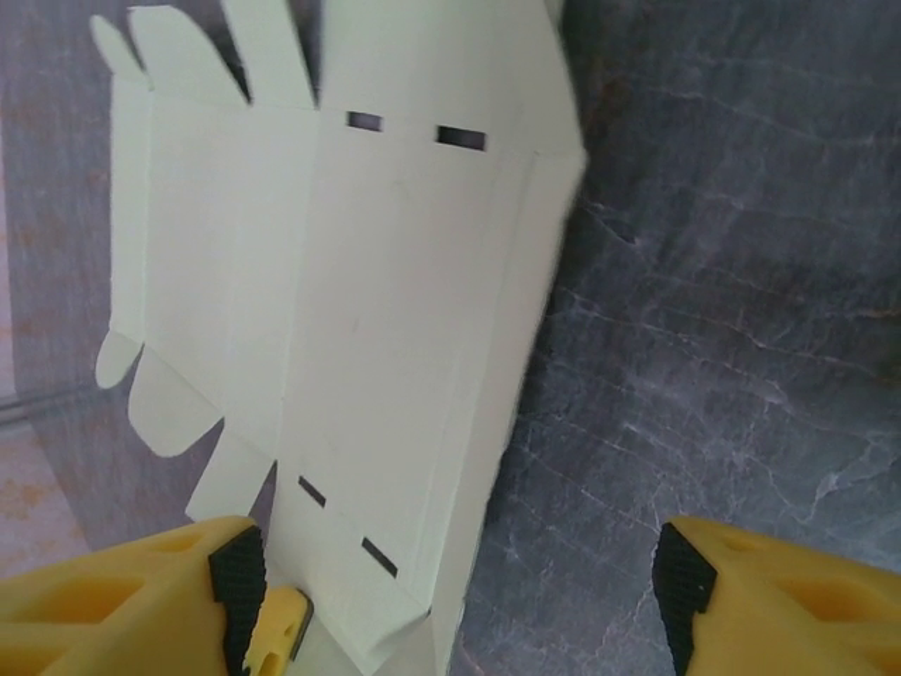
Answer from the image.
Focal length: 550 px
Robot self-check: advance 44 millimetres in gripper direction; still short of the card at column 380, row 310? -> Yes
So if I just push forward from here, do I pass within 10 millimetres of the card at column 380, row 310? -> No
